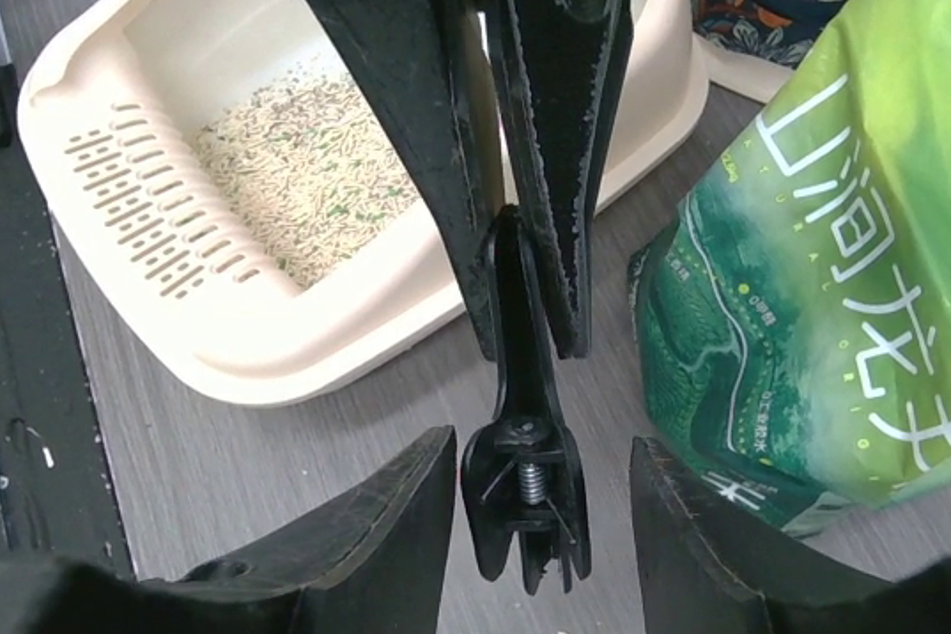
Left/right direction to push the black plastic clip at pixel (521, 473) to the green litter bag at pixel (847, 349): right.
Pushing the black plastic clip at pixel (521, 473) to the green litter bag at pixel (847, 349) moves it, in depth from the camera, farther
